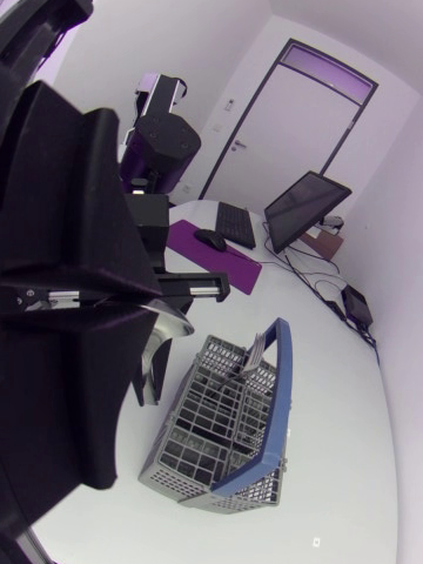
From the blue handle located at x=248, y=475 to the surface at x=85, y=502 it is 0.22 metres.
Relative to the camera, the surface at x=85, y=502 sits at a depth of 0.22 metres.
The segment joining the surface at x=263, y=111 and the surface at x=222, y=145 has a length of 0.61 metres.
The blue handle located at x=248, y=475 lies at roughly 0.18 metres from the camera.
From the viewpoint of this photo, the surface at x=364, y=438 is 0.49 metres away.
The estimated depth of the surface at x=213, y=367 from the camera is 0.36 metres.
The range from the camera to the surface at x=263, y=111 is 2.38 metres.
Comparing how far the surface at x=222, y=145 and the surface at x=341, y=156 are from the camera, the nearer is the surface at x=341, y=156.
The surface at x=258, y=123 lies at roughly 2.46 metres from the camera.
